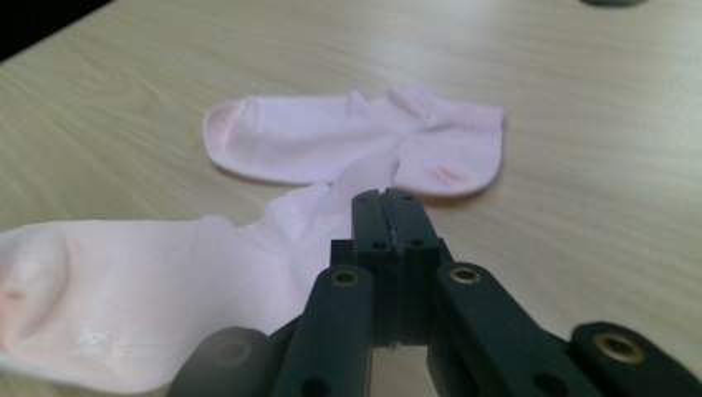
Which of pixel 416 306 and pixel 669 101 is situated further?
pixel 669 101

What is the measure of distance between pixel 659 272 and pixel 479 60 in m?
0.169

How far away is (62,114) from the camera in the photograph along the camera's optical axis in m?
0.325

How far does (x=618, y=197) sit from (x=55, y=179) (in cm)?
36.0

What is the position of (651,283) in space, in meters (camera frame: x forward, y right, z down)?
(0.143, 0.120, 0.034)

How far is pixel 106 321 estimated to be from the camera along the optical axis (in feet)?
0.480

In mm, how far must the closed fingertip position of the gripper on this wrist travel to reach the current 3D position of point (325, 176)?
102

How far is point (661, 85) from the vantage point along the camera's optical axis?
0.206 meters

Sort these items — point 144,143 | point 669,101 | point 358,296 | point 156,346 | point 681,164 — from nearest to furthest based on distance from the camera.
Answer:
point 358,296, point 156,346, point 681,164, point 669,101, point 144,143

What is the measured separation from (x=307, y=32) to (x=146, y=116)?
15.5cm

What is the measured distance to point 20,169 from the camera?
0.285 m

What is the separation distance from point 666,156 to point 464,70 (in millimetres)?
125

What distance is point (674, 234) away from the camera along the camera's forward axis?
153 millimetres

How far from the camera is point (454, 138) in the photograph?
211mm

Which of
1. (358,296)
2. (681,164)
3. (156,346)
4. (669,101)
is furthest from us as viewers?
(669,101)

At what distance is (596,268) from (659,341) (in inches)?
1.24

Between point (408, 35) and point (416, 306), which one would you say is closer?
point (416, 306)

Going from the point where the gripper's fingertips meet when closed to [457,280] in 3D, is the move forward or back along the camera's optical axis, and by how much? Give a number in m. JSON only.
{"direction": "back", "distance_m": 0.044}

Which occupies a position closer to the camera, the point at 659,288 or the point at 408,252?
the point at 408,252

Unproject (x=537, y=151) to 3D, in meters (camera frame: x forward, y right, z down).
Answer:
(0.194, 0.101, -0.025)

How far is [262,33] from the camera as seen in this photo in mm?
340

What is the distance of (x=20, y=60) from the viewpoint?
16.40 inches

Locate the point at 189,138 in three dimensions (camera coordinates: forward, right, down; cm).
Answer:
(26.1, -11.7, -4.4)

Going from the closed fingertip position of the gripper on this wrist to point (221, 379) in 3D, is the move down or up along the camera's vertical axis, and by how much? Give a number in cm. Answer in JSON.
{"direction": "down", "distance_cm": 1.9}

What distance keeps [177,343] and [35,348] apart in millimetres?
61

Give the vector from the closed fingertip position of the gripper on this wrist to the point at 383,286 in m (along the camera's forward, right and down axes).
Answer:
(-0.037, -0.002, 0.012)

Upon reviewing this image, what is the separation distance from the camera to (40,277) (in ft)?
0.518
